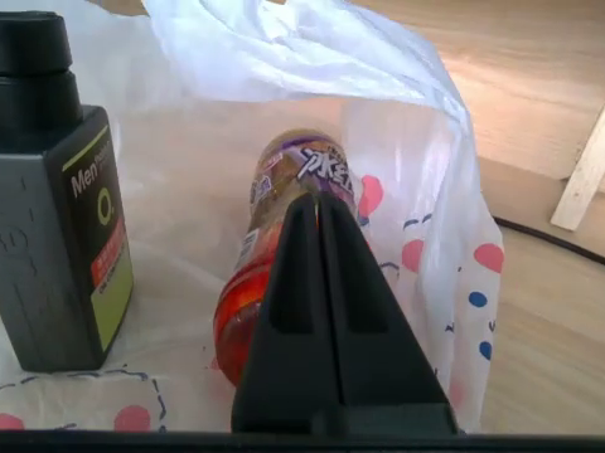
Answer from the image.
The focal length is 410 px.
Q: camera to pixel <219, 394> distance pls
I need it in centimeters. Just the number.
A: 16.3
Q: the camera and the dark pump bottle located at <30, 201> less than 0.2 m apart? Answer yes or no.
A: Yes.
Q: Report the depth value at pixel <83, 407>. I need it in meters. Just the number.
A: 0.155
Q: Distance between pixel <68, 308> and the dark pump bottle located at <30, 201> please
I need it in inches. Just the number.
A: 1.8
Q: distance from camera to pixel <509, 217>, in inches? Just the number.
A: 13.1
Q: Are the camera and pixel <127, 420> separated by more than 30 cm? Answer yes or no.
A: No.
